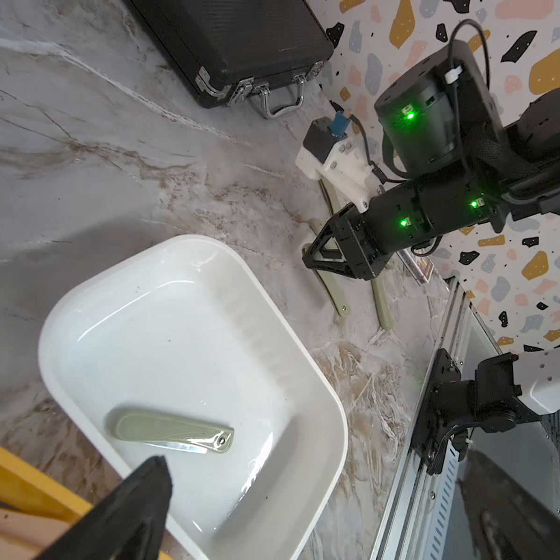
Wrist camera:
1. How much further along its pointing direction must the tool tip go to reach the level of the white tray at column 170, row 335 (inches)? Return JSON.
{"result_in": 7.0}
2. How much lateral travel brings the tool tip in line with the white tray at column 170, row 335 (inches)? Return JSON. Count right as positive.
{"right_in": -5.2}
